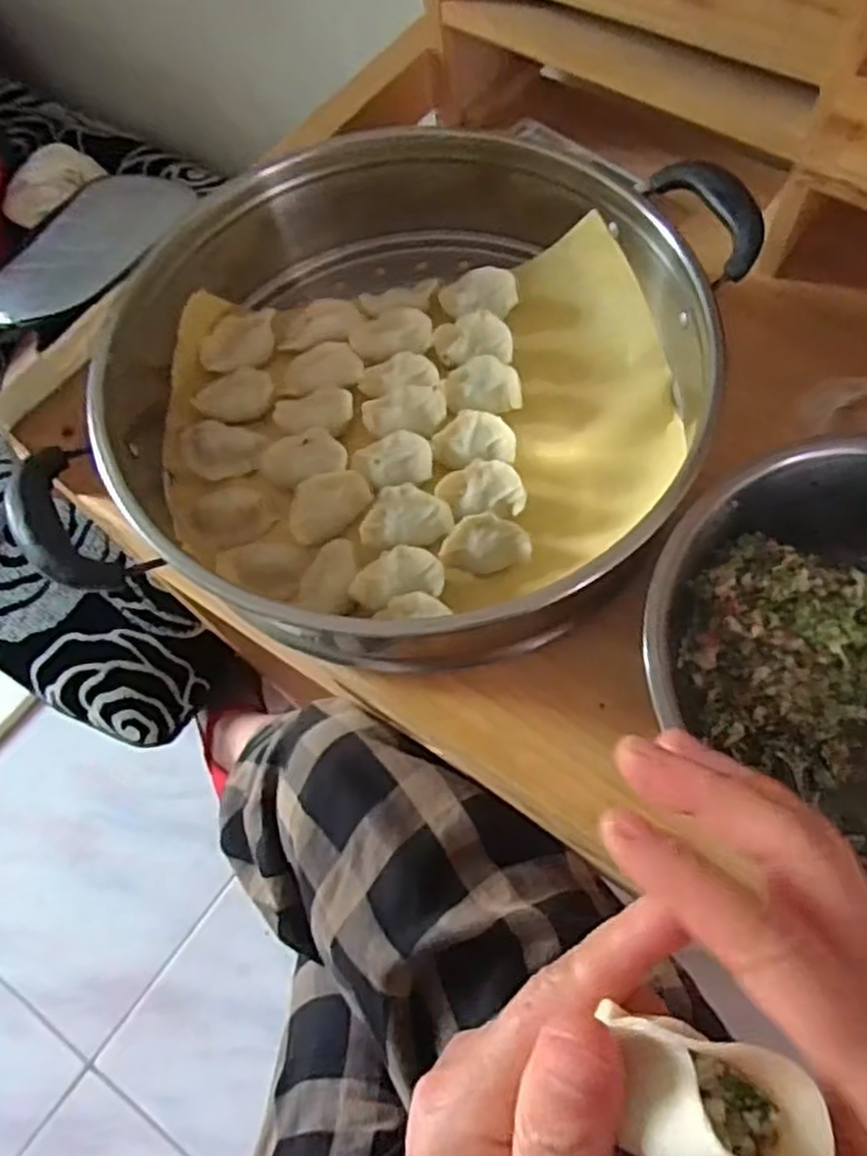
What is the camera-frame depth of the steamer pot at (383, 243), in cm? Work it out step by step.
Edge pixels: (83, 399), (720, 399)
Physical size across the view ≈ 37.7 cm
Size in the image = 720 - 83 = 637 px
Focal length ≈ 760 px
Depth = focal length × physical size / size in the image = 760 × 37.7 / 637 = 45.0 cm
